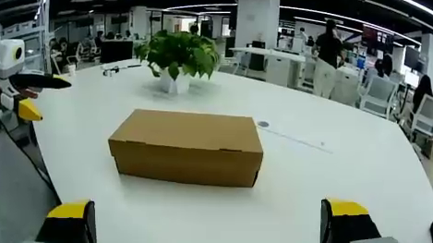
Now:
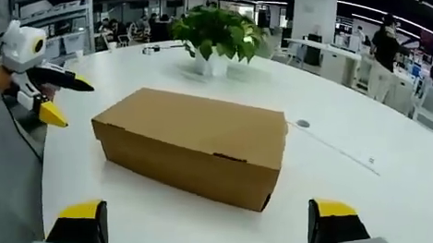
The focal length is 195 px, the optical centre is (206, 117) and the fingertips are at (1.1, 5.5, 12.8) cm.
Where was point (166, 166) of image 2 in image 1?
[178, 166]
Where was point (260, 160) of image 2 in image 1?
[249, 148]
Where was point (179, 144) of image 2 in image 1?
[190, 147]
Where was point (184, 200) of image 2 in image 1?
[190, 191]
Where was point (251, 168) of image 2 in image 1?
[245, 155]
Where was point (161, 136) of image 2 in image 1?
[173, 143]
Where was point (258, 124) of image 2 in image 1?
[238, 127]
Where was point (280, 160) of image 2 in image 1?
[261, 147]
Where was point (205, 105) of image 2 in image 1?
[196, 119]
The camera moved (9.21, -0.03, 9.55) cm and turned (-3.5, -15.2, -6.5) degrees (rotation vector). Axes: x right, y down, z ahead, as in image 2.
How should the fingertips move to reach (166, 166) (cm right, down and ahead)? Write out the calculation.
Same point in image 1: (178, 166)
Lens distortion: small
Without the rotation = (178, 166) rotated by (3.5, 15.2, 6.5) degrees = (225, 153)
Shift in x = 225 - 166 = 59 px
Pixels from centre = 225 - 206 = 19 px
Depth = (focal length · move right - pixels from centre · move ahead) / shift = (195 · 9.21 - 19 · 9.55) / 59 = (1795.95 - 181.45) / 59 = 1614.5 / 59 = 27.4 cm
Right of the camera ≈ -5.9 cm
Down from the camera ≈ 7.2 cm
Offset = (right, down, depth) - fingertips = (-5.9, 7.2, 27.4) - (1.1, 5.5, 12.8) = (-7.0, 1.7, 14.6) cm
Would the fingertips close on that exact spot? no
